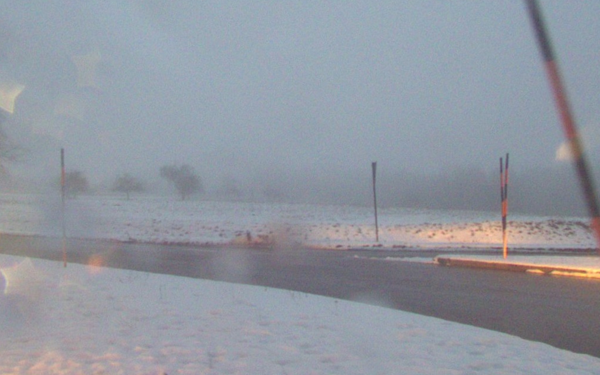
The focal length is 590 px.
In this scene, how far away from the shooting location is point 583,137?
94.3 inches

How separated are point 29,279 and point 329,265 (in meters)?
6.57

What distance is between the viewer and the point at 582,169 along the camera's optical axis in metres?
2.36

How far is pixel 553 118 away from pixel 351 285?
793 centimetres

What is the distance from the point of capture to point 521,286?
400 inches

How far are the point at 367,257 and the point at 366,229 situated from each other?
7436mm

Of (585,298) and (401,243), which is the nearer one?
(585,298)

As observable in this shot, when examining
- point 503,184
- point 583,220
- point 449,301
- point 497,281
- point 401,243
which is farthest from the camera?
point 583,220

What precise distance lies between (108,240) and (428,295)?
52.2ft

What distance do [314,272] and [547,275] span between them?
466 cm

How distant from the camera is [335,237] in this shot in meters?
23.1

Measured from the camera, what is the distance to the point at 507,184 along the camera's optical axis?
13613 millimetres

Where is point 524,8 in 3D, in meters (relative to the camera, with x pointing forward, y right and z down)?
(2.37, 0.88, -0.68)

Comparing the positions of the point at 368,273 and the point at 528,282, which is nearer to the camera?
the point at 528,282

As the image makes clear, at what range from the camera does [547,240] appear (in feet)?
79.6

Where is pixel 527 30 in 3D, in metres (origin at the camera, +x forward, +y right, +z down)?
(2.35, 0.88, -0.59)

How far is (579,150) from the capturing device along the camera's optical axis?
7.84ft

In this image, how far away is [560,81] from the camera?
8.03ft

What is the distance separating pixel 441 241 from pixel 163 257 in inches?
467

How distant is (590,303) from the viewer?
28.0 feet

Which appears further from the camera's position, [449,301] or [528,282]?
[528,282]

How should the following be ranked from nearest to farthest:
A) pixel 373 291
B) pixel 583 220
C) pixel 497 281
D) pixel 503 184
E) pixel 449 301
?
1. pixel 449 301
2. pixel 373 291
3. pixel 497 281
4. pixel 503 184
5. pixel 583 220

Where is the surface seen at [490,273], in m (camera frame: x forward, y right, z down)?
(12.05, 3.82, 1.69)
